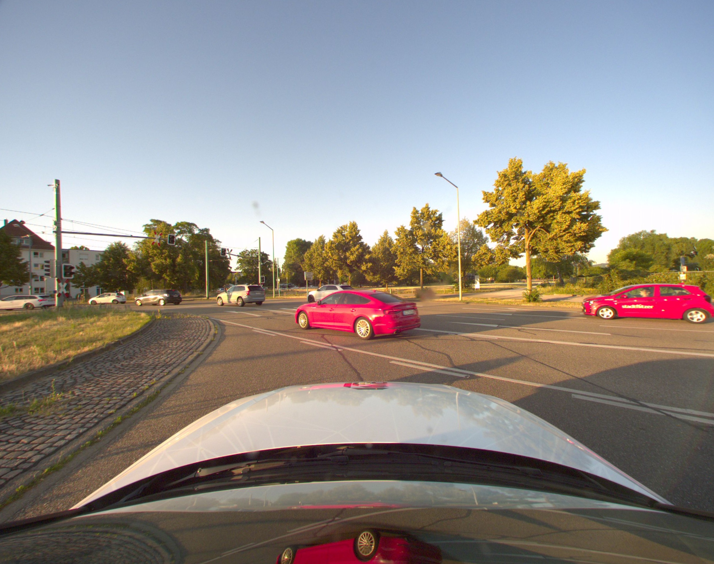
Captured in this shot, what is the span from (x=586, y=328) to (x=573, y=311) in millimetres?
6456

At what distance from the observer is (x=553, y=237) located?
53.1 ft

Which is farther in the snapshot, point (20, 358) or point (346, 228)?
point (346, 228)

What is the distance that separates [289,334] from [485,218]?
57.3 ft

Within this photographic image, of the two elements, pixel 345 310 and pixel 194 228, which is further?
pixel 194 228

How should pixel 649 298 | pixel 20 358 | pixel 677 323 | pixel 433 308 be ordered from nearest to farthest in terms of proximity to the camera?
1. pixel 20 358
2. pixel 677 323
3. pixel 649 298
4. pixel 433 308

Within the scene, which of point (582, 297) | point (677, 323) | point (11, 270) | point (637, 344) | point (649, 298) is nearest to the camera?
point (637, 344)

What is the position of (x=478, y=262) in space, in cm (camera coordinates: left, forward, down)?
(-918, 2111, -143)

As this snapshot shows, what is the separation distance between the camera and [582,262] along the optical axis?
41.3m

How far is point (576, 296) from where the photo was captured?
70.8 ft

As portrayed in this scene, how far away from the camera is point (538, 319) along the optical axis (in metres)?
11.3

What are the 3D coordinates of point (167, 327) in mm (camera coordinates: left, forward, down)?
(6969, 9574, 1668)

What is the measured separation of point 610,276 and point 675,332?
79.2ft

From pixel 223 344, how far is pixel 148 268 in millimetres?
42269

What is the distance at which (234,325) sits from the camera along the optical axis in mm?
10575

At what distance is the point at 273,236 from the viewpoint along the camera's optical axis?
123 feet

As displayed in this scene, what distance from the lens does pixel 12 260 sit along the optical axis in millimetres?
34226

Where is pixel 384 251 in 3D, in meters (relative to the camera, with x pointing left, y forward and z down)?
(-3.20, 38.69, -4.16)

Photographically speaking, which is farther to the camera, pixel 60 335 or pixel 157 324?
pixel 157 324

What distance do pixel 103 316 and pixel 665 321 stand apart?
24.1 meters

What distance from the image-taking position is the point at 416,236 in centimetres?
2578

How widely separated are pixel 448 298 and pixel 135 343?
23.6 meters

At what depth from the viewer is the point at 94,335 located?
7445 millimetres
